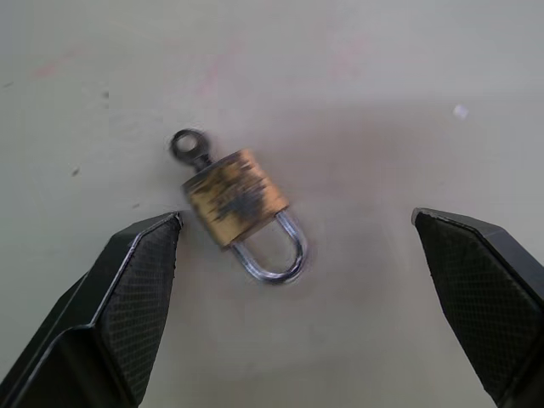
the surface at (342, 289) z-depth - 10.6 cm
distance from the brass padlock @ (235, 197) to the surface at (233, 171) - 0.8 cm
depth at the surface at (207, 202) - 10.0 cm
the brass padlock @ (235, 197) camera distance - 10.1 cm
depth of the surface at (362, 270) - 10.8 cm
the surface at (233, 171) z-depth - 10.3 cm
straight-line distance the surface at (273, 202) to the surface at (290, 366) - 4.8 cm
